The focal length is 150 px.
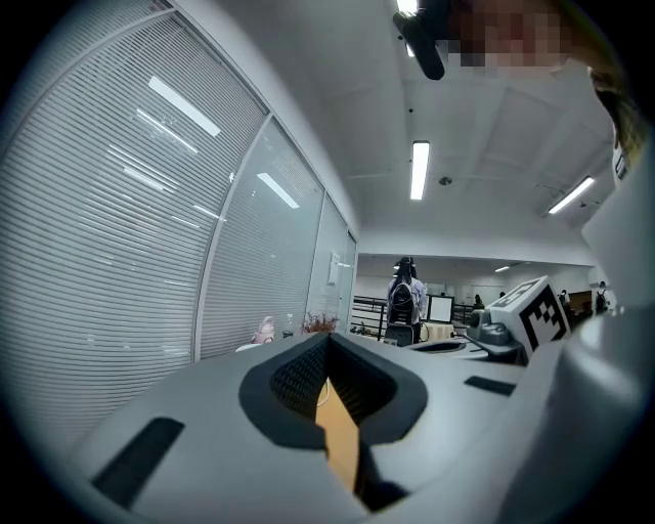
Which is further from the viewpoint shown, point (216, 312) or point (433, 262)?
point (433, 262)

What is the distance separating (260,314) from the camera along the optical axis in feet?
3.25

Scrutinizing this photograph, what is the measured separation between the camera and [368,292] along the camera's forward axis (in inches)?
195.87

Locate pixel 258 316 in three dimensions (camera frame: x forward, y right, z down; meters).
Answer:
(0.975, -0.479, 0.388)

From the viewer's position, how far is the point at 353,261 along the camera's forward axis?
3.27 m

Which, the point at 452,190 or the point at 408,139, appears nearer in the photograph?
the point at 408,139

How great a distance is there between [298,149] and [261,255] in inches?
40.03

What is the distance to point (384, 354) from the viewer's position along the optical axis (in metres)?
0.08

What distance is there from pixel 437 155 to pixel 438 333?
2.88 m

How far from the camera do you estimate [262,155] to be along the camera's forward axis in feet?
2.93

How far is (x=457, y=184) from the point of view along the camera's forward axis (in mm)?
2488

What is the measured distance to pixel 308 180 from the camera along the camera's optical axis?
1449 mm

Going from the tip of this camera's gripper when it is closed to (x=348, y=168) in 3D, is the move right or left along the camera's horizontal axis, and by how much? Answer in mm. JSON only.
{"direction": "right", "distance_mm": 365}

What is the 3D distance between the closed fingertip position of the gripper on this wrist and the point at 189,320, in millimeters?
849

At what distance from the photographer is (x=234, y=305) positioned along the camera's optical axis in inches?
31.89

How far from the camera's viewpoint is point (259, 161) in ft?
2.89

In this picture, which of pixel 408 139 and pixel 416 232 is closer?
pixel 408 139

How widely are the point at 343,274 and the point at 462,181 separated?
3119 millimetres

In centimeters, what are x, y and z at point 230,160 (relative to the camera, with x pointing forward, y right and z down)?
(69.6, -54.8, -56.5)

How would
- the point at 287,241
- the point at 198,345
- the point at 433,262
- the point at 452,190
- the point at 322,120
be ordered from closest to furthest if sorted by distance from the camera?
the point at 198,345, the point at 287,241, the point at 322,120, the point at 452,190, the point at 433,262

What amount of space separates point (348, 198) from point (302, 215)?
1.58 m

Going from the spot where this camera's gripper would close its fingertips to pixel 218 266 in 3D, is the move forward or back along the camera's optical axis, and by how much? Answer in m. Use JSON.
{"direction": "forward", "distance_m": 0.604}

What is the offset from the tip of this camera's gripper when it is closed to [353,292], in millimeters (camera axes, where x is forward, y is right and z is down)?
(3265, 556, 656)

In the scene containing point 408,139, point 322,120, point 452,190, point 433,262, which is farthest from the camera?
point 433,262

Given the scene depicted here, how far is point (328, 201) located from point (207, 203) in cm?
148.1

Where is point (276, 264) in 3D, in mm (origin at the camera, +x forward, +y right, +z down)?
(1134, -388, 31)

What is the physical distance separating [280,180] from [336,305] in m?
1.93
